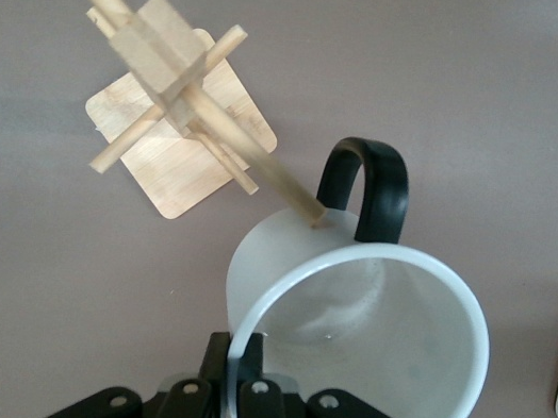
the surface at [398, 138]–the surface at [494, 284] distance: 24.9 cm
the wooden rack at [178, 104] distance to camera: 17.3 cm
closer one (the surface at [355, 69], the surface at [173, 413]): The surface at [173, 413]
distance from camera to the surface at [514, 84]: 54.9 cm
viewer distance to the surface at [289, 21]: 48.3 cm
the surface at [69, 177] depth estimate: 45.4 cm
